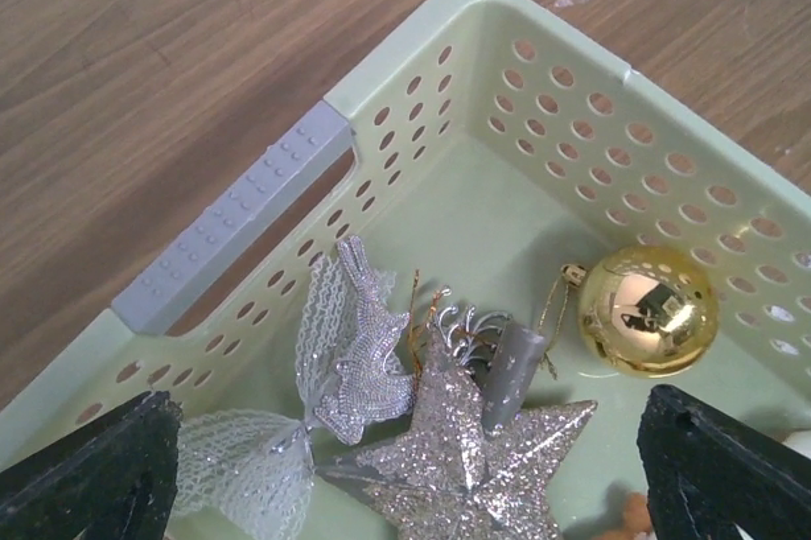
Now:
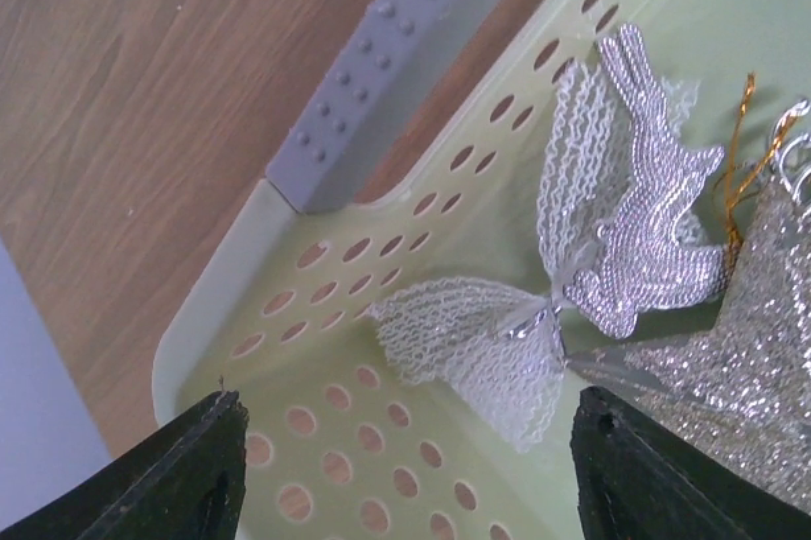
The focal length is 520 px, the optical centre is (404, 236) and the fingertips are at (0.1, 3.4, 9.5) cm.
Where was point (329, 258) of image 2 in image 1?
[139, 376]
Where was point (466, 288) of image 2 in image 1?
[238, 419]
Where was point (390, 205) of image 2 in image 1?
[191, 340]
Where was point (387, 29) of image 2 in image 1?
[217, 222]
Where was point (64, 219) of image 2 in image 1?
out of view
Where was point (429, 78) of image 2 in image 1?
[236, 253]
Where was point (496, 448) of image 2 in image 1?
out of view
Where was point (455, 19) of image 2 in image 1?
[257, 222]
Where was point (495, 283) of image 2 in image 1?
[262, 412]
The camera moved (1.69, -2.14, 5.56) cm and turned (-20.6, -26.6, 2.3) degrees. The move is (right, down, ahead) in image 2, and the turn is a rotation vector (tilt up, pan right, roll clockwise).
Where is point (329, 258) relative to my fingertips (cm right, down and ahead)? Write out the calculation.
In image 1: (139, 376)
Lens distortion: small
Without the rotation = (139, 376) rotated by (20.6, 26.6, -2.3) degrees = (407, 183)
Parallax in x = 407 − 329 = 78 px
Pixels from centre = 407 − 404 = 3 px
Depth = (focal length × move right − pixels from centre × move ahead) / parallax = (520 × 1.69 − 3 × 5.56) / 78 = (878.8 − 16.68) / 78 = 862.12 / 78 = 11.1 cm
Right of the camera = (x − centre x) × depth / focal length = (329 − 404) × 11.1 / 520 = -1.6 cm
Down from the camera = (y − centre y) × depth / focal length = (258 − 236) × 11.1 / 520 = 0.5 cm
Offset = (right, down, depth) − fingertips = (-1.6, 0.5, 11.1) − (0.1, 3.4, 9.5) = (-1.7, -2.9, 1.6) cm
Is that point where the fingertips would close? no
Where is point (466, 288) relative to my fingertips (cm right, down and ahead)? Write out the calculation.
In image 1: (238, 419)
Lens distortion: small
Without the rotation = (238, 419) rotated by (20.6, 26.6, -2.3) degrees = (493, 221)
Parallax in y = 221 − 288 = -67 px
Pixels from centre = 221 − 236 = -15 px
Depth = (focal length × move down − pixels from centre × move ahead) / parallax = (520 × (-2.14) − (-15) × 5.56) / (-67) = (-1112.8 − (-83.4)) / (-67) = -1029.4 / (-67) = 15.4 cm
Right of the camera = (x − centre x) × depth / focal length = (466 − 404) × 15.4 / 520 = 1.8 cm
Down from the camera = (y − centre y) × depth / focal length = (288 − 236) × 15.4 / 520 = 1.5 cm
Offset = (right, down, depth) − fingertips = (1.8, 1.5, 15.4) − (0.1, 3.4, 9.5) = (1.7, -1.9, 5.9) cm
Is that point where the fingertips would close? no
